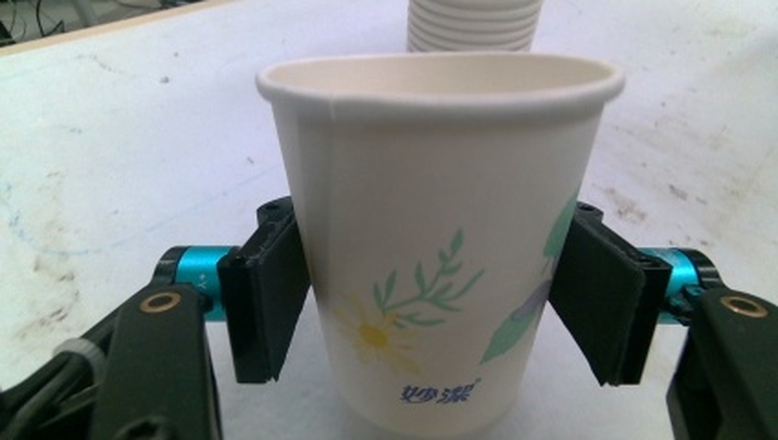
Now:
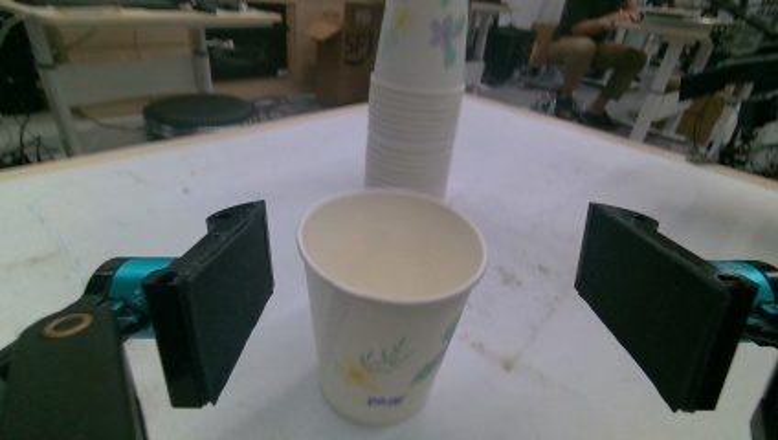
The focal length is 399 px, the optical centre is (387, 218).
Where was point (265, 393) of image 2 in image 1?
[252, 410]
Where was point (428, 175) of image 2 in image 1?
[503, 44]
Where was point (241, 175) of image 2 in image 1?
[239, 54]
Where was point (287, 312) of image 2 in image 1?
hidden
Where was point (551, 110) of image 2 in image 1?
out of view
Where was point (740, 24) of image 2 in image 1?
out of view
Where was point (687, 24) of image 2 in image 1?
out of view
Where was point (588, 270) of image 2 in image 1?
on the gripper
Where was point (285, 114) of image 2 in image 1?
out of view
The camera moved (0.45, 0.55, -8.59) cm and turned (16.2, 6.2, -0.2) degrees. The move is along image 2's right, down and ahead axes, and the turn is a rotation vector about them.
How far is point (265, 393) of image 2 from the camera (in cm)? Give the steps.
Match in image 1: (252, 410)
Lens distortion: small
With the camera's turn undone = (252, 410) rotated by (-16.2, -6.2, 0.2) degrees = (164, 591)
Parallax in y = 591 - 393 = 198 px
Pixels from centre = 591 - 218 = 373 px
Depth = (focal length * move down - pixels from centre * move ahead) / parallax = (399 * 0.55 - 373 * (-8.59)) / 198 = (219.45 - (-3204.07)) / 198 = 3423.52 / 198 = 17.3 cm
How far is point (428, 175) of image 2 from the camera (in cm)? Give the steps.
Match in image 1: (503, 44)
Lens distortion: small
With the camera's turn undone = (503, 44) rotated by (-16.2, -6.2, 0.2) degrees = (451, 169)
Parallax in x = 451 - 428 = 23 px
Pixels from centre = 451 - 387 = 64 px
Depth = (focal length * move right - pixels from centre * move ahead) / parallax = (399 * 0.45 - 64 * (-8.59)) / 23 = (179.55 - (-549.76)) / 23 = 729.31 / 23 = 31.7 cm
